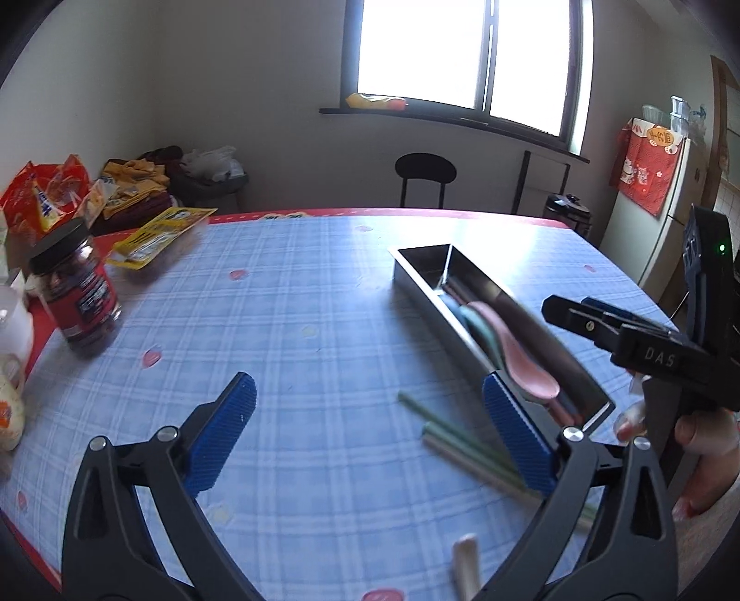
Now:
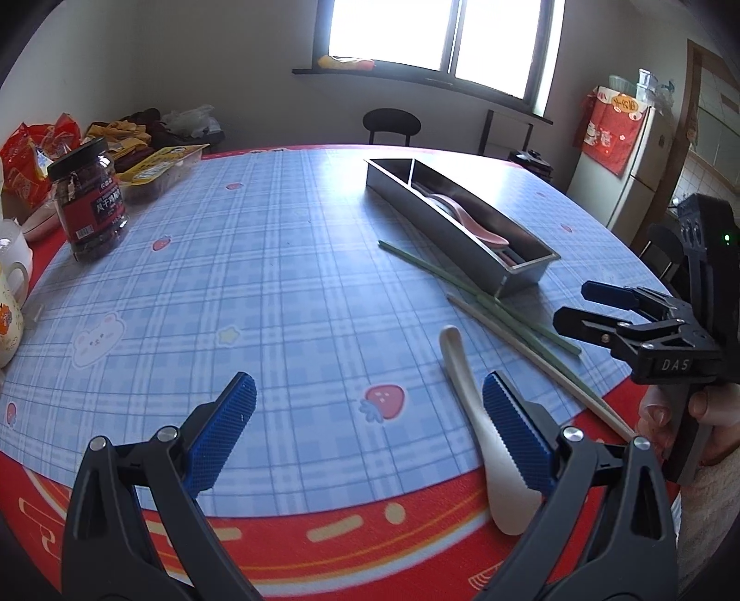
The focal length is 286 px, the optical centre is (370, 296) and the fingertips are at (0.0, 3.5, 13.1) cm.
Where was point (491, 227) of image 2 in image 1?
[538, 355]
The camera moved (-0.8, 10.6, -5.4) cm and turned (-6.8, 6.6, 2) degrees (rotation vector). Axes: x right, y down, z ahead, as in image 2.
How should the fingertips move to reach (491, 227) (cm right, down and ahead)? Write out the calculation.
Match in image 1: (538, 355)
Lens distortion: too large to triangulate
Depth by eye ≈ 32.0 cm
Right of the camera ≈ 14.9 cm
Down from the camera ≈ -8.5 cm
From the fingertips = (right, down, depth) − fingertips = (14.9, -8.5, 32.0) − (0.0, 3.5, 13.1) = (14.9, -12.0, 18.9) cm
Between the fingers? no
